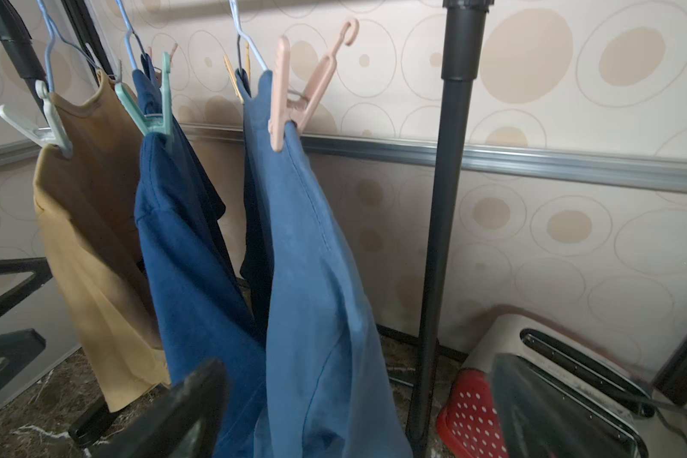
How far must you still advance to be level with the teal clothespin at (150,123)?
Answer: about 0.165 m
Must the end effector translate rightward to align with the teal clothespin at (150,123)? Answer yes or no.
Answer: no
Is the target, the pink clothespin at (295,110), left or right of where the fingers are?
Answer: left
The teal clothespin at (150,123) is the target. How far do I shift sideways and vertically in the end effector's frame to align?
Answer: left: 0.167 m; up: 0.041 m
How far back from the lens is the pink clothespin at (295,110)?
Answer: about 0.163 m
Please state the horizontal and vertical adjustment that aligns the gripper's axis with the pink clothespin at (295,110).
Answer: left: 0.037 m; up: 0.060 m
